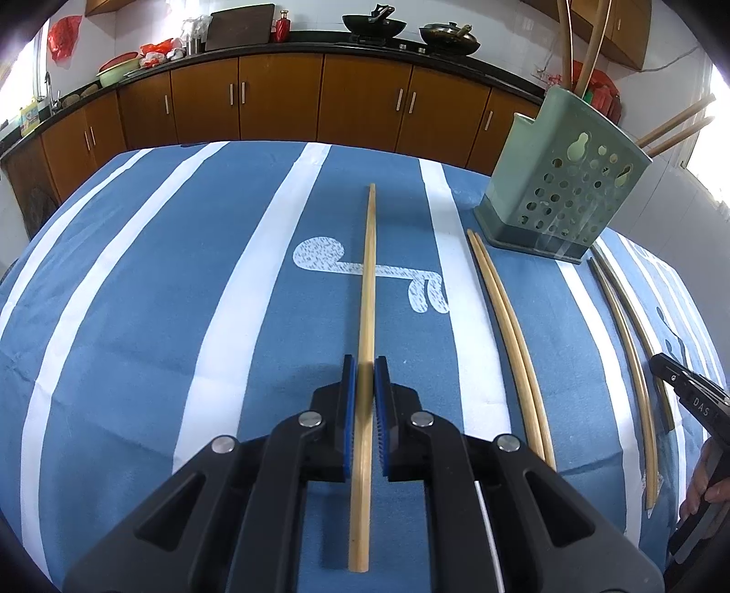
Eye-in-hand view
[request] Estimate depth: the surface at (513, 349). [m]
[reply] 0.15 m.
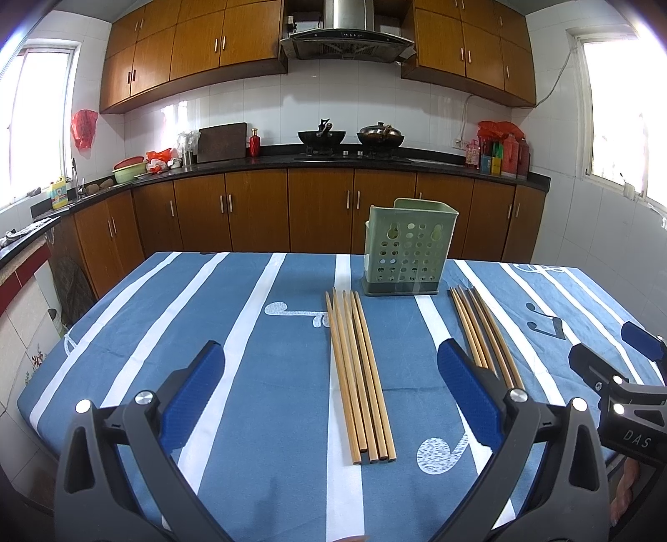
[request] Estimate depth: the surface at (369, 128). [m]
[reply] 1.50 m.
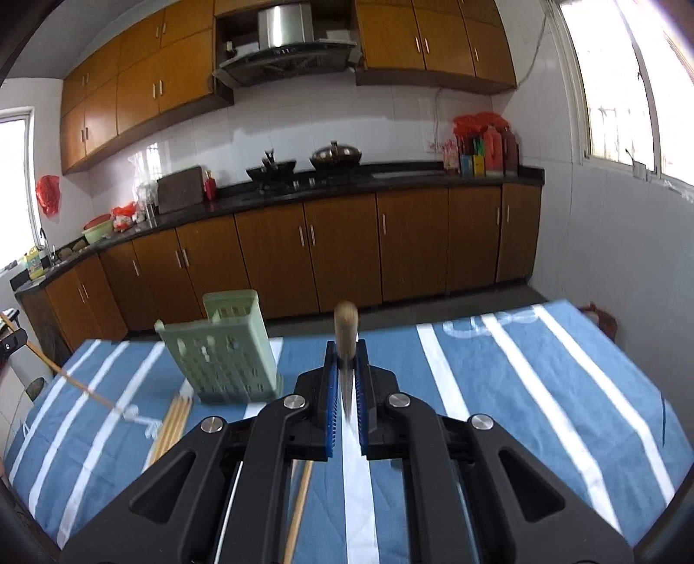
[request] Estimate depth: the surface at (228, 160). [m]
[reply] 1.68 m.
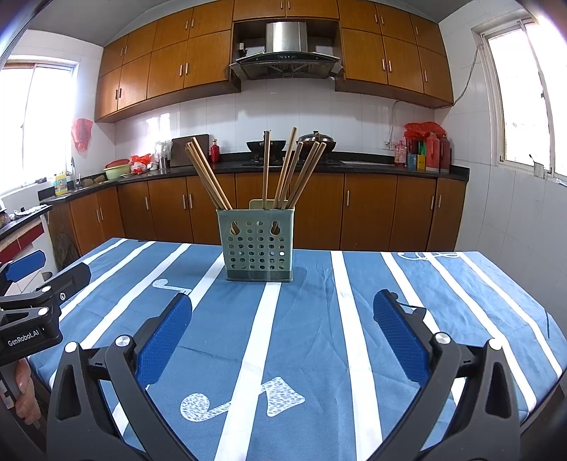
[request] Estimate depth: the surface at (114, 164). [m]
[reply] 1.72 m.
